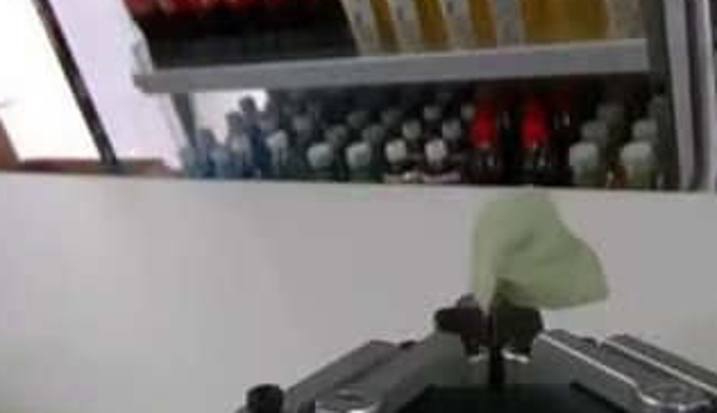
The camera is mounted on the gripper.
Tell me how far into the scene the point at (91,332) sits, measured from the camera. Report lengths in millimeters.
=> 464
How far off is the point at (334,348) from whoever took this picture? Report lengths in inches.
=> 14.9
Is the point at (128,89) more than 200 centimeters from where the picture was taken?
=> yes
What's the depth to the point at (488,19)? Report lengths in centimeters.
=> 93.2
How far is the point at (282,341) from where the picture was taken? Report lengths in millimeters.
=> 396
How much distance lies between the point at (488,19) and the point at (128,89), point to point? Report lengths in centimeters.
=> 173.0
